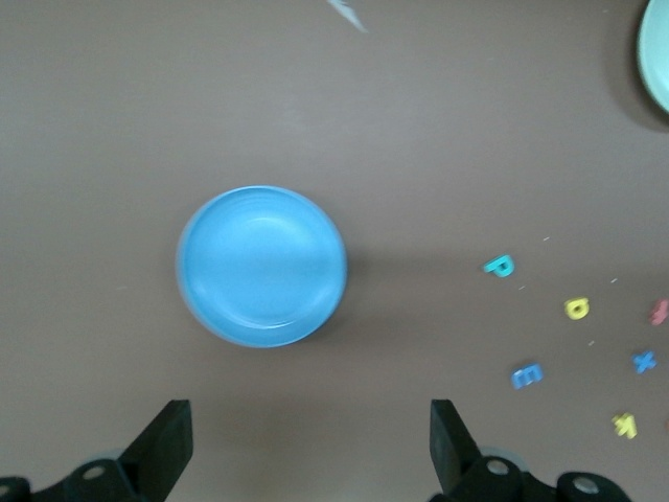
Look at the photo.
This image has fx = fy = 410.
Depth estimate for point (215, 217), please.
Answer:
48.3 centimetres.
Depth estimate for point (261, 296), please.
Answer:
50.9 centimetres.
Depth estimate for point (192, 257), please.
Answer:
48.7 centimetres.
Depth estimate for point (523, 189), please.
Answer:
49.5 centimetres.
Depth estimate for point (537, 210), please.
Answer:
50.0 centimetres.
